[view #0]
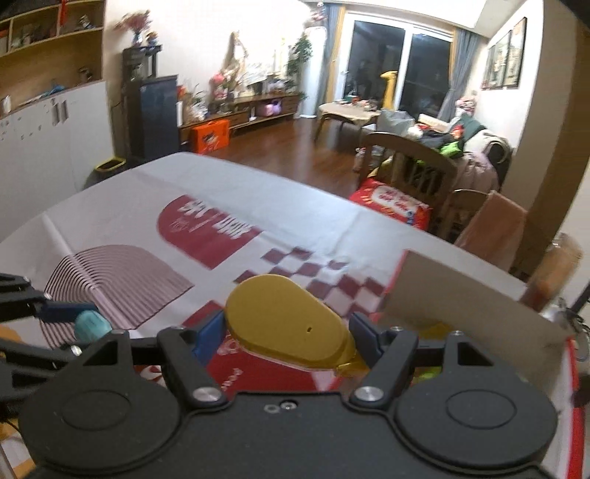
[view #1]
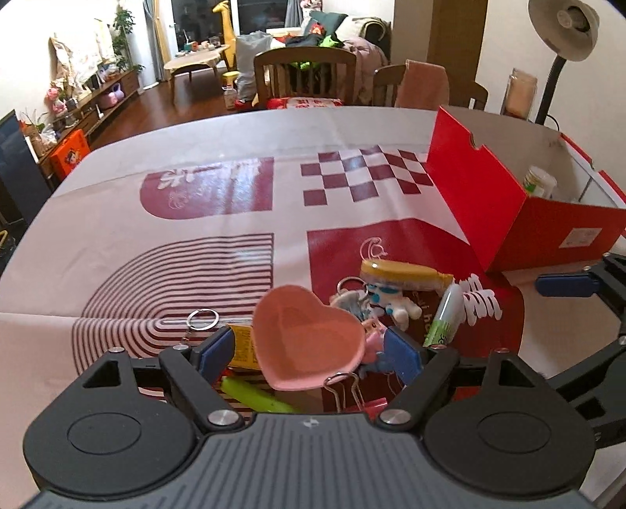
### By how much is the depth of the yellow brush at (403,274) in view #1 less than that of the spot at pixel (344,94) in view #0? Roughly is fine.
3.9 m.

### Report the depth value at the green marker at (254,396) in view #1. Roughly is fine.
0.2 m.

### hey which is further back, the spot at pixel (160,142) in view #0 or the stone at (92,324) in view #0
The spot at pixel (160,142) in view #0.

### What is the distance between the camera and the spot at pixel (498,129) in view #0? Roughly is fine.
1.8 m.

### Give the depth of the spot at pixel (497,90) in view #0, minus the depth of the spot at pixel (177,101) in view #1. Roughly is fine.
-0.9 m.

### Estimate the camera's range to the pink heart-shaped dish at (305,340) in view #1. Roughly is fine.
0.2 m.

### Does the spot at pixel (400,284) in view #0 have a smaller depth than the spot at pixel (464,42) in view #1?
Yes.

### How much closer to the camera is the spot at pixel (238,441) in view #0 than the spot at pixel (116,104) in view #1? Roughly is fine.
2.6 m.

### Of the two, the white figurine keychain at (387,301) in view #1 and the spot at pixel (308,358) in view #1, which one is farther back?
The white figurine keychain at (387,301) in view #1.

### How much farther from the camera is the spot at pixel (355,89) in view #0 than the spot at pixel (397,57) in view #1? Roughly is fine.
2.4 m.

